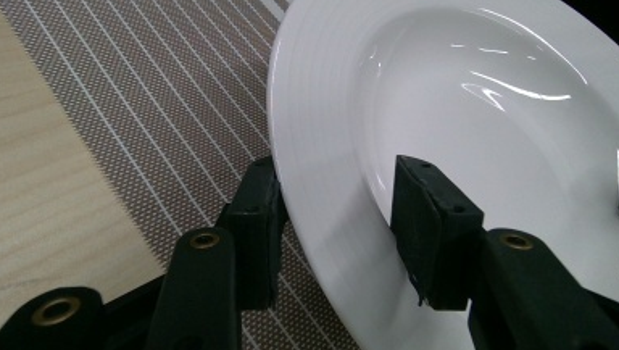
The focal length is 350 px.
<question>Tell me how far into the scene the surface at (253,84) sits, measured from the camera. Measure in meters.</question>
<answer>0.212 m</answer>
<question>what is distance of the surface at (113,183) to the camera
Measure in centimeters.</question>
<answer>15.1 cm</answer>
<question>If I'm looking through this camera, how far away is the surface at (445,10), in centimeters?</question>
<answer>16.2 cm</answer>
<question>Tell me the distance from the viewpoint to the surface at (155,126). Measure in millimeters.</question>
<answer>172 mm</answer>
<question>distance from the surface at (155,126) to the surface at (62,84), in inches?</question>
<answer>1.8 in</answer>
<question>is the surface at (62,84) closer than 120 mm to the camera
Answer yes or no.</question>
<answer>no</answer>
